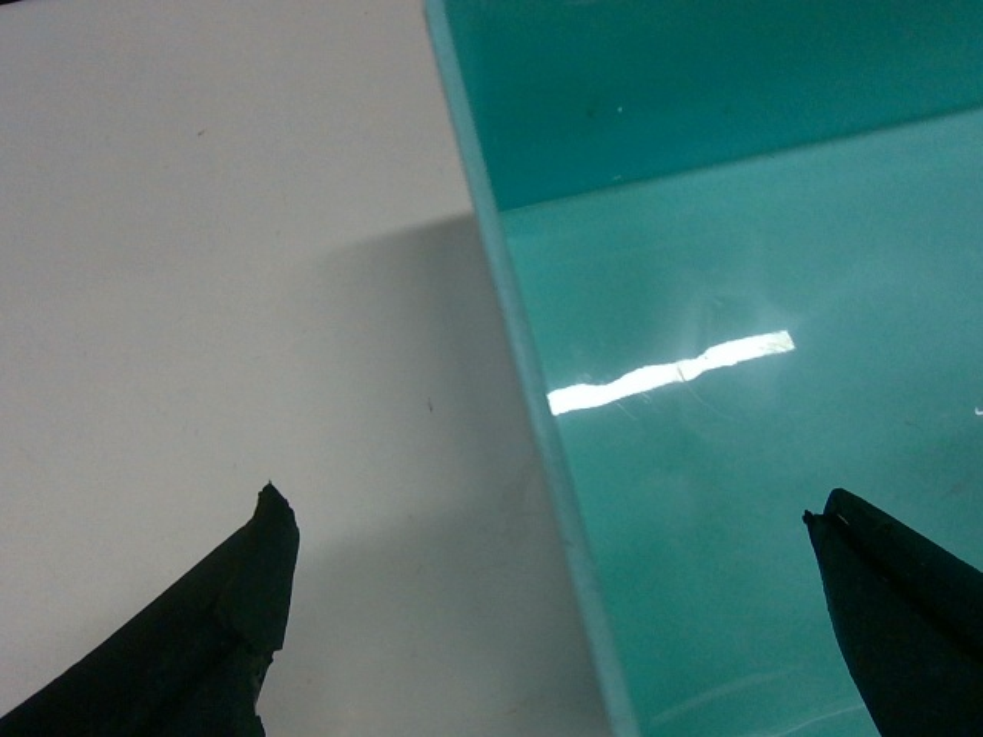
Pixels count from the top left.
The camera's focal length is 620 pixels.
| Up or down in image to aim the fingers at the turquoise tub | Up. |
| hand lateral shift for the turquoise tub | Right 2.9 inches. |
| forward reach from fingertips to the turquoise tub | 6.2 inches. |
